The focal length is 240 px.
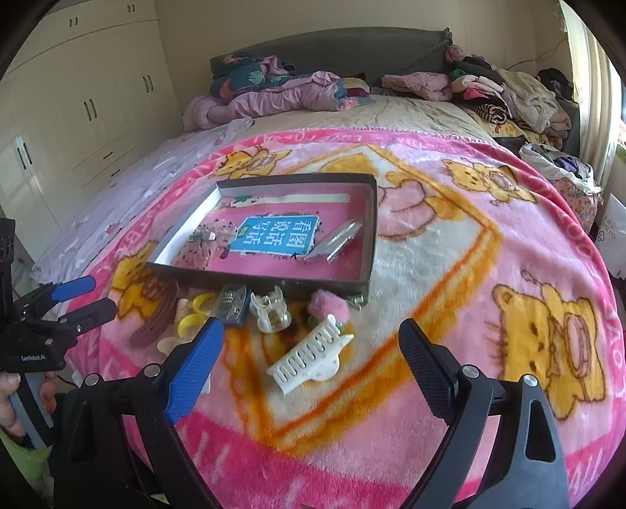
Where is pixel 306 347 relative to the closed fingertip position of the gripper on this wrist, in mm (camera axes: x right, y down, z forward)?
(-5, 35, 53)

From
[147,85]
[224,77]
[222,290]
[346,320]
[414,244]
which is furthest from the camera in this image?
[147,85]

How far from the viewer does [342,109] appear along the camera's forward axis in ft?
3.449

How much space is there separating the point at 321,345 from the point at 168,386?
13.4 centimetres

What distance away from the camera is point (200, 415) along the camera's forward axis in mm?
177

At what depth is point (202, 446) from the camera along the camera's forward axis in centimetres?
15.5

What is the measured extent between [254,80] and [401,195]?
1.320 meters

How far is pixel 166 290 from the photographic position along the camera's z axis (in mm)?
293

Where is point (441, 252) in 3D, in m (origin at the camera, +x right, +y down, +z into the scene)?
(0.163, -0.006, 0.267)

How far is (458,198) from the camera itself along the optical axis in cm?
34.7

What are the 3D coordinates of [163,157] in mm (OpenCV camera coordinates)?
(-745, -505, 974)

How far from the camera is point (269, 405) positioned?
18.3cm

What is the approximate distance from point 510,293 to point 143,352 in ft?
1.472

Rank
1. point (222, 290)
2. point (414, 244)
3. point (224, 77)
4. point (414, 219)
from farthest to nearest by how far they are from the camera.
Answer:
point (224, 77) → point (414, 219) → point (414, 244) → point (222, 290)

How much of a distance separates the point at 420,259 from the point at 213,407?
0.278 meters

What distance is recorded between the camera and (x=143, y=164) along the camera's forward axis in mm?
1028

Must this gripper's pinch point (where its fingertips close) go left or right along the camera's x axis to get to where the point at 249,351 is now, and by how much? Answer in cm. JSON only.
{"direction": "left", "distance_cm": 6.2}

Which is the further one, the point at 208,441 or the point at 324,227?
the point at 324,227

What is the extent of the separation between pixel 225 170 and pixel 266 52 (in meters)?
1.804

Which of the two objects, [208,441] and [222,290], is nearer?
[208,441]

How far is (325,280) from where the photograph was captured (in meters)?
0.221

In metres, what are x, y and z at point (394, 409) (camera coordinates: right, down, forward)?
(0.069, 0.125, 0.160)

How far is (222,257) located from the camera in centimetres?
32.4

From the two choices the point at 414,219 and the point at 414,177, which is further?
the point at 414,177

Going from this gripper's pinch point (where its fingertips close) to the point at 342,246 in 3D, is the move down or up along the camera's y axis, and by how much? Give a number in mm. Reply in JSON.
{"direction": "up", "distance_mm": 49}

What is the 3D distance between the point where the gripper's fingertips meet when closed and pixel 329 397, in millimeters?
99

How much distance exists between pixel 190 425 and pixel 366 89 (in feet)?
6.303
